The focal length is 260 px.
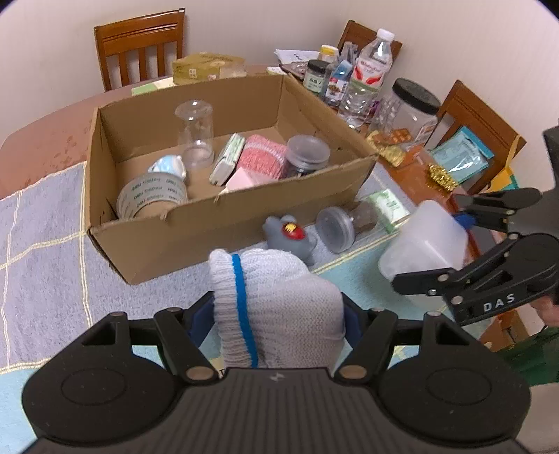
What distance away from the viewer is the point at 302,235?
230 mm

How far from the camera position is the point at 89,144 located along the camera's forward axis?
0.20 meters

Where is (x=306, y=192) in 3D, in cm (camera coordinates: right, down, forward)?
(2.8, -3.8, 24.2)

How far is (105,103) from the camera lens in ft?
1.46

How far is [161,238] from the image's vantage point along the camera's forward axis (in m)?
0.20

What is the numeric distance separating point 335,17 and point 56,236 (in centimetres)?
155.5

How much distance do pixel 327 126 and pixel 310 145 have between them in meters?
0.05

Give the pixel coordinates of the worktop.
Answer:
(45, 210)

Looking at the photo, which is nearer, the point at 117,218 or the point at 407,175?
the point at 117,218

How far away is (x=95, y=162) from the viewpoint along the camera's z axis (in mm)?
211

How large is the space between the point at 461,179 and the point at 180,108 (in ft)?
3.06

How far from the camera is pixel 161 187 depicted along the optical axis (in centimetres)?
28.1

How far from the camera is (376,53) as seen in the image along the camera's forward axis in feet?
1.19

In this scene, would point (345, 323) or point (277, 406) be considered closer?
point (277, 406)

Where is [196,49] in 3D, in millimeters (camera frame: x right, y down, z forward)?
(-372, -852, 941)

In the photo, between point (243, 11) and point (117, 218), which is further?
point (243, 11)

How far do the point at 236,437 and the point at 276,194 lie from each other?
19.6 cm

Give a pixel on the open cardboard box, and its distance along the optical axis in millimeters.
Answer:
[224, 224], 220 millimeters

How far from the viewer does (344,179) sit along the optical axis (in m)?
0.26
